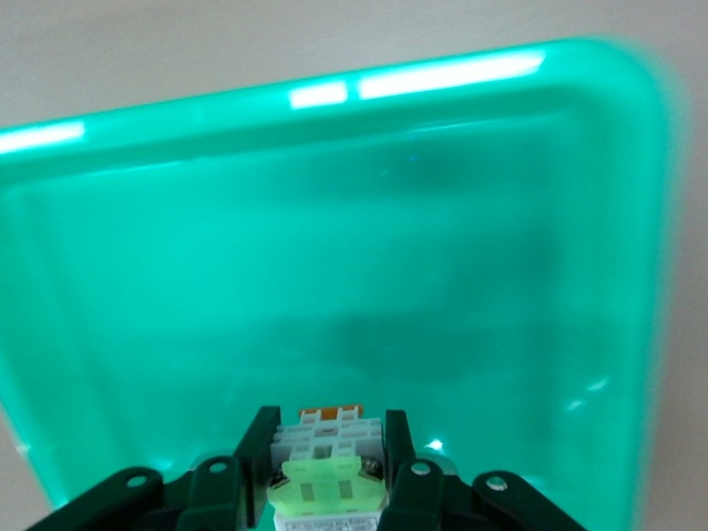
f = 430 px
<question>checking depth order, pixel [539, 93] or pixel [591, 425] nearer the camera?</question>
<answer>pixel [539, 93]</answer>
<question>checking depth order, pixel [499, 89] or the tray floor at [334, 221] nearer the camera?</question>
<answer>pixel [499, 89]</answer>
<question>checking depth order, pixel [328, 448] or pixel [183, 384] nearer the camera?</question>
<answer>pixel [328, 448]</answer>
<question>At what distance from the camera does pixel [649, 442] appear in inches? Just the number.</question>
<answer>8.8</answer>
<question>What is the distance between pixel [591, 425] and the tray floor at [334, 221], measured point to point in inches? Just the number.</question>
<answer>6.2</answer>
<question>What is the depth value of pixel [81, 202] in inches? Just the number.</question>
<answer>8.7</answer>
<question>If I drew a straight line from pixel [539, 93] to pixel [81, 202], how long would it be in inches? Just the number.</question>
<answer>8.7</answer>
